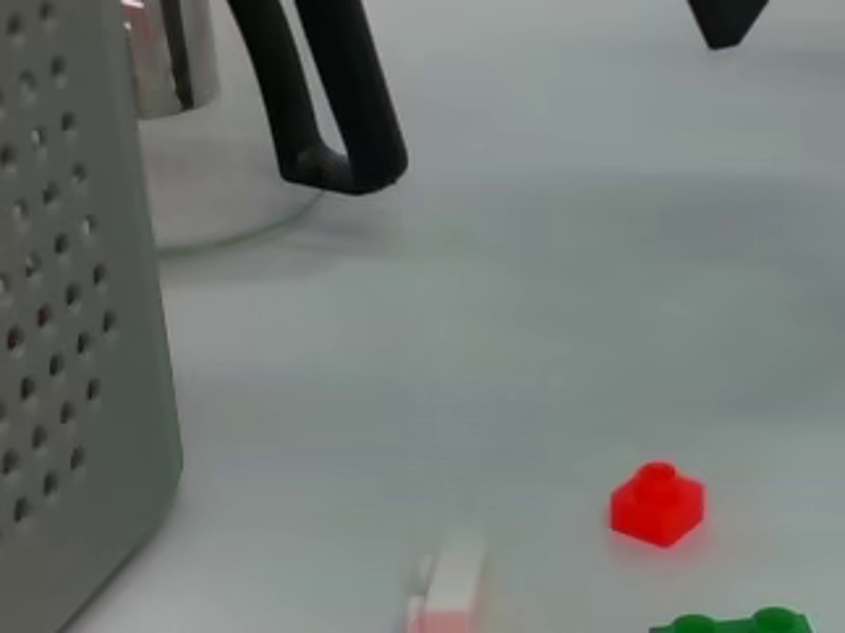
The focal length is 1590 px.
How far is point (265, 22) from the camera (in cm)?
48.5
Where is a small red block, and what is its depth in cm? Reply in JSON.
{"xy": [657, 506], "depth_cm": 35.5}
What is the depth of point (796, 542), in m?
0.356
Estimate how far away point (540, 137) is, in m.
0.600
